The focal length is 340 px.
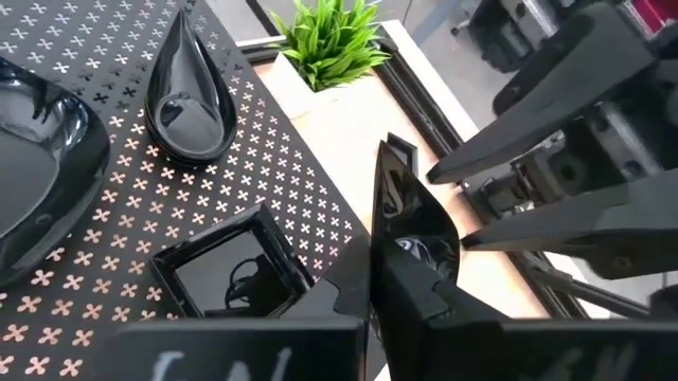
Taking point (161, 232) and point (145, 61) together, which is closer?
point (161, 232)

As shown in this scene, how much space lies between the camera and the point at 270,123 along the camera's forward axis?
253 mm

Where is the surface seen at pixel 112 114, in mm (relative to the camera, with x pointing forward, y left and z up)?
(195, 131, 45)

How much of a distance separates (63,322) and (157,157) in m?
0.09

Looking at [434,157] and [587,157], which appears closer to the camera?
[587,157]

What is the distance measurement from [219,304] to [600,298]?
592 millimetres

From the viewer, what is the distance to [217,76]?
0.21m

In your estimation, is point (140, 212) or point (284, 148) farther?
point (284, 148)

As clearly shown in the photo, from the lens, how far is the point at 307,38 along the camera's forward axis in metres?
0.35

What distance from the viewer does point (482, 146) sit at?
0.11 metres

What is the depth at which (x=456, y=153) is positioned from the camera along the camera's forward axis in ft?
0.37

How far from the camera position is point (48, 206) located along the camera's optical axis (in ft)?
0.47

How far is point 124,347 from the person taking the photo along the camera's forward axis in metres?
0.03

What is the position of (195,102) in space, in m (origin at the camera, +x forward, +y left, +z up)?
(0.201, 0.086, 0.054)

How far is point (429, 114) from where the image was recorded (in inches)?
24.12

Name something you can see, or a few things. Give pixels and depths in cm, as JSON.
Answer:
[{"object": "potted plant", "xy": [334, 38], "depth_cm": 35.7}, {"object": "dark plate", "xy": [408, 229], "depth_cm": 11.6}]

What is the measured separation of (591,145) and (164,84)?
8.43 inches

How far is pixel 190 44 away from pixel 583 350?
0.23 metres
